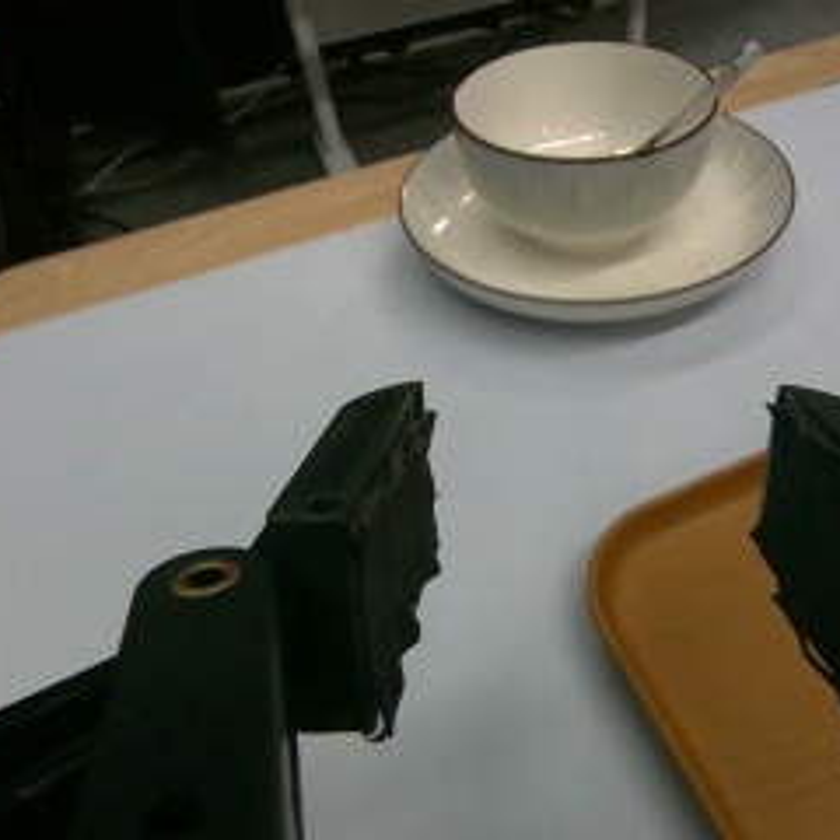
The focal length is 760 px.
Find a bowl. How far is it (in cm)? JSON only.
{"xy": [561, 103], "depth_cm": 36.5}
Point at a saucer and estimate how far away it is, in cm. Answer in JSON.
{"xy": [684, 260], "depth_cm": 34.6}
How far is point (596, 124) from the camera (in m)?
0.37
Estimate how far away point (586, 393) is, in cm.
30.5
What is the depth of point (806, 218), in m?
0.38
